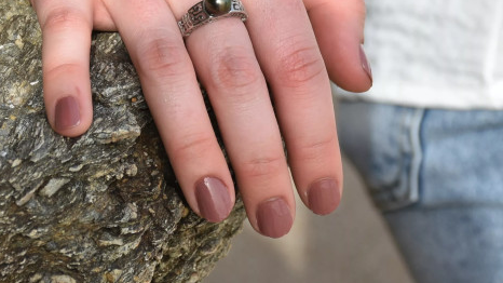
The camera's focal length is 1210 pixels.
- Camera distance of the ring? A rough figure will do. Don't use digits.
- Thirty-seven centimetres.
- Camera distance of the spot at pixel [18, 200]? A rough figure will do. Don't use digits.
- Thirty-seven centimetres.
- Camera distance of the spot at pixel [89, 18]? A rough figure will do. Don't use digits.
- Thirty-eight centimetres.
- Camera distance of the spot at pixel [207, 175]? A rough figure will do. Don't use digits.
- Thirty-seven centimetres.
